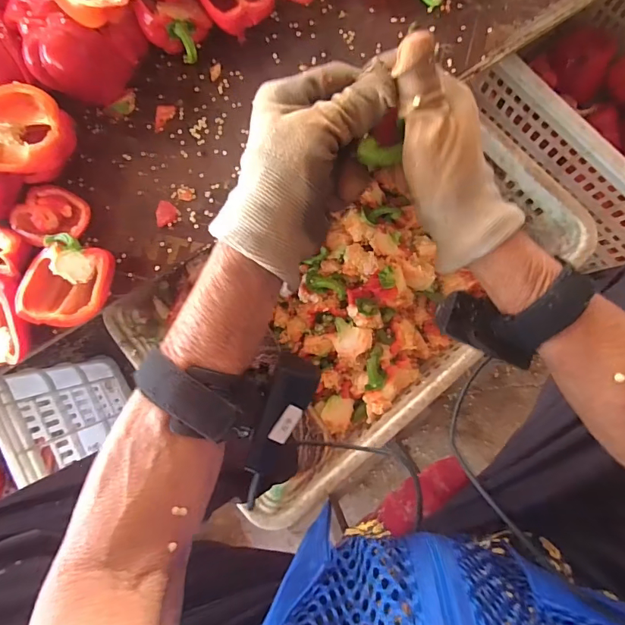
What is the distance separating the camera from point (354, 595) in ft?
0.793

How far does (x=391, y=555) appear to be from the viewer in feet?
0.813

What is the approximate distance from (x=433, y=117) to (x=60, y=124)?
388 mm

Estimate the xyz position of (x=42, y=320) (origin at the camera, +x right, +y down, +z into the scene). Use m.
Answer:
(-0.271, 0.004, 0.452)

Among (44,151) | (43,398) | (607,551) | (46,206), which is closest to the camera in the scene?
(607,551)

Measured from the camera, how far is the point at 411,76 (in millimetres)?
217

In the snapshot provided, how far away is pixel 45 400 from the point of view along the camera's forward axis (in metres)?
0.672

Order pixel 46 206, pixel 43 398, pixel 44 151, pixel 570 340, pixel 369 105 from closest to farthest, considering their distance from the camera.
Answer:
1. pixel 369 105
2. pixel 570 340
3. pixel 44 151
4. pixel 46 206
5. pixel 43 398

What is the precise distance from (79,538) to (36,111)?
398mm

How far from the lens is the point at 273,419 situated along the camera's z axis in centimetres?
27.8

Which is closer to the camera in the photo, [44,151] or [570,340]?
[570,340]

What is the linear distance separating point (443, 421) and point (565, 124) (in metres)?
0.505

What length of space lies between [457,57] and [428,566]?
1.497ft

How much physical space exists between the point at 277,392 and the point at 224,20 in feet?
1.317

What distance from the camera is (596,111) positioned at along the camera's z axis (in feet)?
2.269

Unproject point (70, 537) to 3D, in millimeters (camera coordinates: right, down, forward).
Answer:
(-126, 114, 247)

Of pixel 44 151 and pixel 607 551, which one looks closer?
pixel 607 551

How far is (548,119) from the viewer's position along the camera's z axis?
0.509 metres

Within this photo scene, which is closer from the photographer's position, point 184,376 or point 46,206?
point 184,376

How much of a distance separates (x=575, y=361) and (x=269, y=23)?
1.508ft

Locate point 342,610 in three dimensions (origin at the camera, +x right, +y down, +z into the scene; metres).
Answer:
(0.015, 0.142, 0.232)

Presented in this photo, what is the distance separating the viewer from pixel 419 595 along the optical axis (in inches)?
8.89

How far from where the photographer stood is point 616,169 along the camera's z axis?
0.469 m
